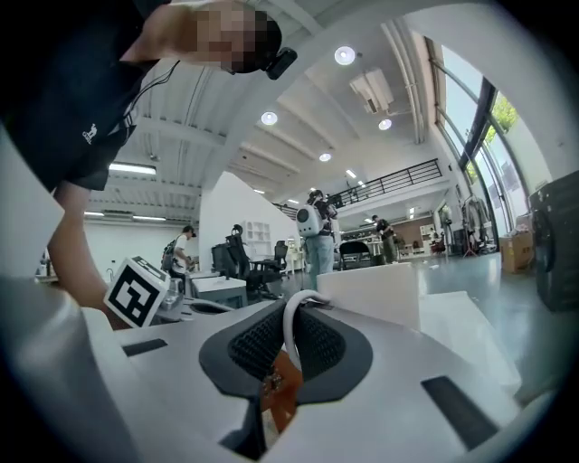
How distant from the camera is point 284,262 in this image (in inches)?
149.32

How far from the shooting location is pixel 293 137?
5.342m

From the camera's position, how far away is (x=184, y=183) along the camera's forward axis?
8.723 ft

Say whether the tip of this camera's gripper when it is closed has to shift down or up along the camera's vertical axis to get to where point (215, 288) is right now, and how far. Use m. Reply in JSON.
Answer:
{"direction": "down", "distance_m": 0.388}

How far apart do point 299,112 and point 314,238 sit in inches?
197.35

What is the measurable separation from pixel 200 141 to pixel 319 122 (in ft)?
16.183

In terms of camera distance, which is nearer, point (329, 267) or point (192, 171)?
point (329, 267)

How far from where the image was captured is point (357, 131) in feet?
15.540

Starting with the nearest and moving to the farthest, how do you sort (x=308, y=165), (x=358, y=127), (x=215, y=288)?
(x=215, y=288), (x=358, y=127), (x=308, y=165)

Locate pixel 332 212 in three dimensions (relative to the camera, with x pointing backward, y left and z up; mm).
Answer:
(-1771, -561, 274)

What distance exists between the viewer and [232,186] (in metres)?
3.879

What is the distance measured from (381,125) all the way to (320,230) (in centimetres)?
502.9

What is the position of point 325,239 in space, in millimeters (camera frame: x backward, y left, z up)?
(-1731, -449, -75)

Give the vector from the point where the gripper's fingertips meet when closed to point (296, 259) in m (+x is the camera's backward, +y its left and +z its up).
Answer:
(-5.033, -0.229, -0.961)

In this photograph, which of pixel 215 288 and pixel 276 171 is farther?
pixel 276 171

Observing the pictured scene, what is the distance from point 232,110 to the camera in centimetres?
133.9

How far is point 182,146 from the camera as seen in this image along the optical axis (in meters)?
1.666

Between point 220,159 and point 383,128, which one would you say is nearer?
point 220,159

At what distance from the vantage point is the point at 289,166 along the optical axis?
6911 mm

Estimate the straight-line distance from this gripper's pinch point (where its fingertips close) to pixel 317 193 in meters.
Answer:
1.991

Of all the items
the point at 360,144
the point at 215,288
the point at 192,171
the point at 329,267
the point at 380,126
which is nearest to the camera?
the point at 215,288

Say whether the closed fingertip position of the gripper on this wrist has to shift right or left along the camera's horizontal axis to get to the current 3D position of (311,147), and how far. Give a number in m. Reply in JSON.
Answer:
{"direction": "right", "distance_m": 1.039}

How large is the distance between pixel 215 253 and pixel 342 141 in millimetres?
6800

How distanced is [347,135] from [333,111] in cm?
150.9

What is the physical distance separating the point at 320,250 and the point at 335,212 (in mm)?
546

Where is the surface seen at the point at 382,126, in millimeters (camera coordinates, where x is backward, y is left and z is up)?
(-3533, -3227, 3782)

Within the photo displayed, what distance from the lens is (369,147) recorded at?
4986mm
